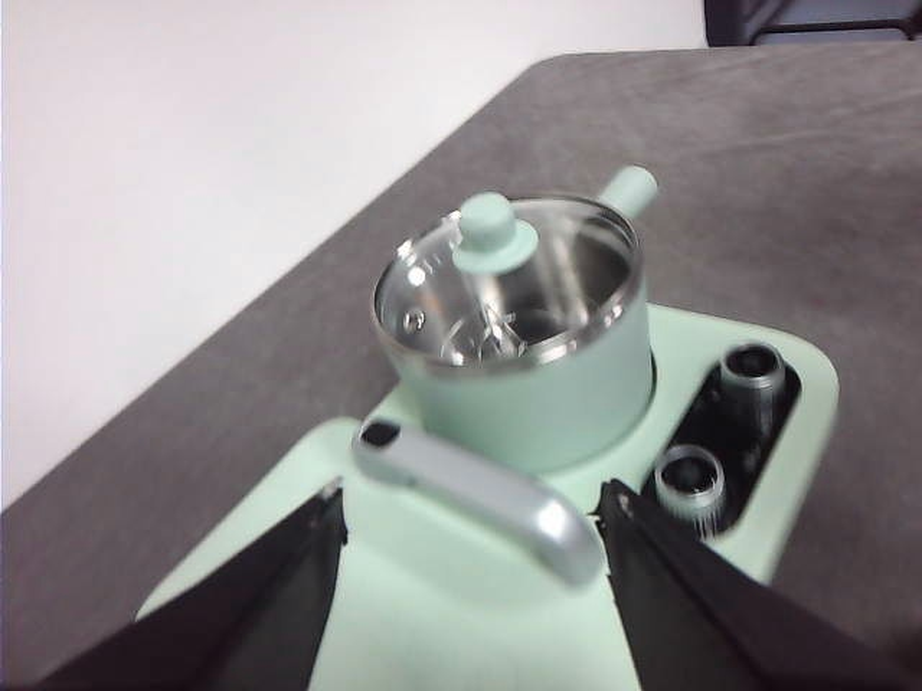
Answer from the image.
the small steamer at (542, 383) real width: 0.143 m
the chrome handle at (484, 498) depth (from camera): 0.292 m
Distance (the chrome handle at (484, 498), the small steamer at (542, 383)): 0.068 m
